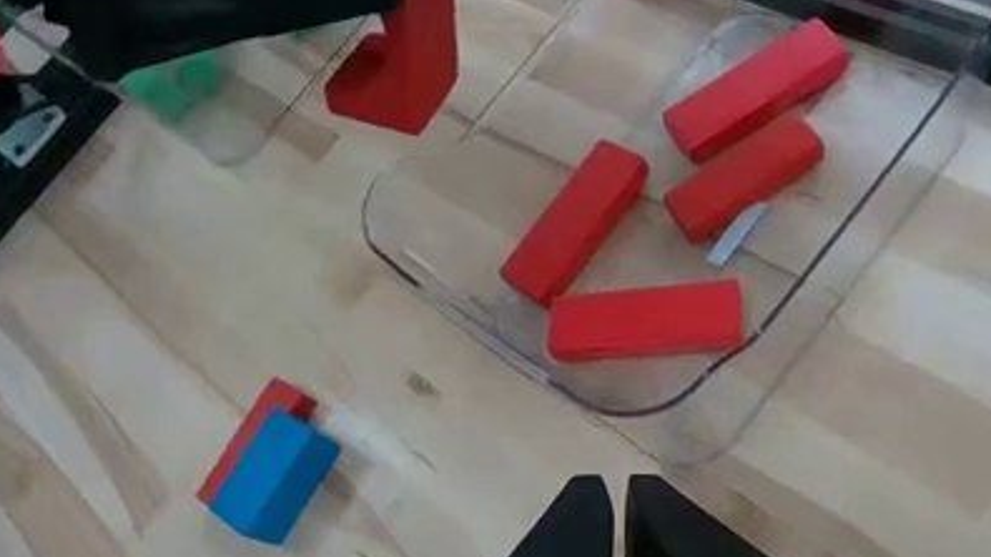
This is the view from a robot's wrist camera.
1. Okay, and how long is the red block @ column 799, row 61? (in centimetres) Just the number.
9.1
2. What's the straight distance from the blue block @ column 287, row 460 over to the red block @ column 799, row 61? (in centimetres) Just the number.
31.9
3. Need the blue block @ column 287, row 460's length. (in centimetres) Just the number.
6.0
